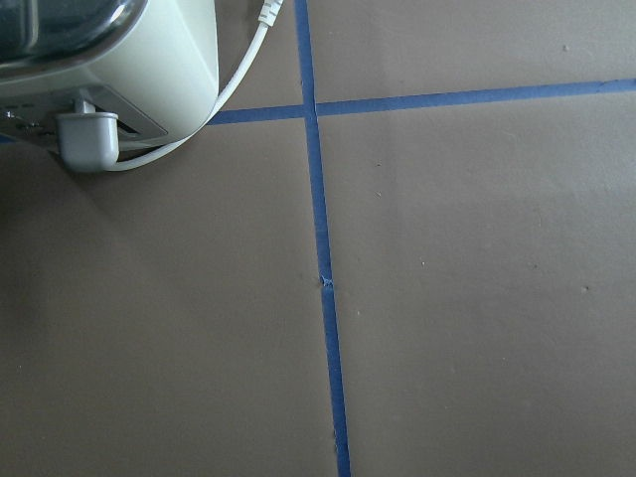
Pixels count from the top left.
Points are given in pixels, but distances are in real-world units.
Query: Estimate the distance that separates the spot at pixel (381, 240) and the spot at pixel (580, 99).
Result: 18.9 cm
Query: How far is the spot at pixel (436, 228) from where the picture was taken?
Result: 35.1 cm
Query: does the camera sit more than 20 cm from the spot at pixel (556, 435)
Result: yes
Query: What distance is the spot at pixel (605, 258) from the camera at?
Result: 35.6 cm
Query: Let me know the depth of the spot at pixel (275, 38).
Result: 34.5 cm
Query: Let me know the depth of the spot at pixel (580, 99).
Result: 35.5 cm
